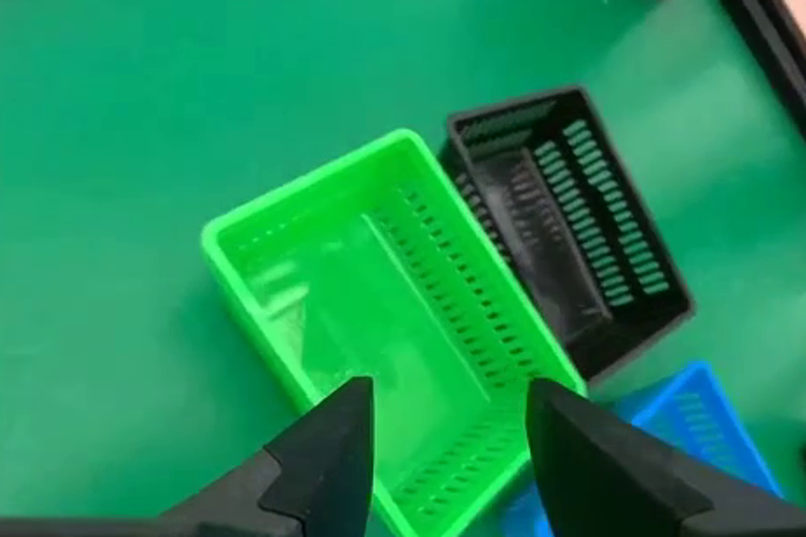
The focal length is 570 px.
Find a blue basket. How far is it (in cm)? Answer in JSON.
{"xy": [679, 410], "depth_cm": 33.6}
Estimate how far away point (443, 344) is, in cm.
30.6
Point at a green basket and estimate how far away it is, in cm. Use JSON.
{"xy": [372, 290], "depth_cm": 29.6}
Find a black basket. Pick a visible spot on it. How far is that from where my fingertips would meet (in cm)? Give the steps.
Where the fingertips would meet: at (451, 408), depth ≈ 11.0 cm
Black basket: at (531, 164), depth ≈ 36.9 cm
Forward = object depth - fingertip depth = 36.9 - 11.0 = 25.9 cm
Right of the fingertips ≈ 7.6 cm
Down from the fingertips ≈ -11.4 cm
Straight-line distance = √(forward² + right² + down²) = √(25.9² + 7.6² + (-11.4)²) = 29.3 cm
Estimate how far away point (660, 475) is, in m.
0.067
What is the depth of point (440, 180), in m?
0.259
